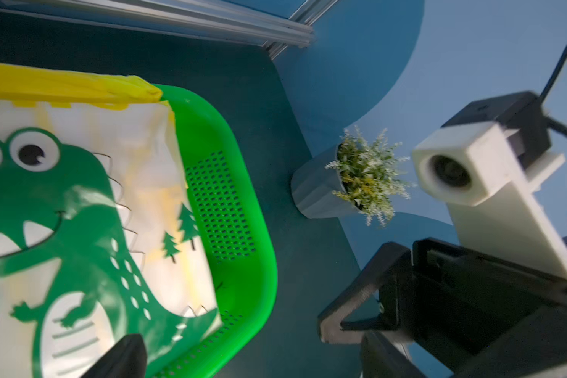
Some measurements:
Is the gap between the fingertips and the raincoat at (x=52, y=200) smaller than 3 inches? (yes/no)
No
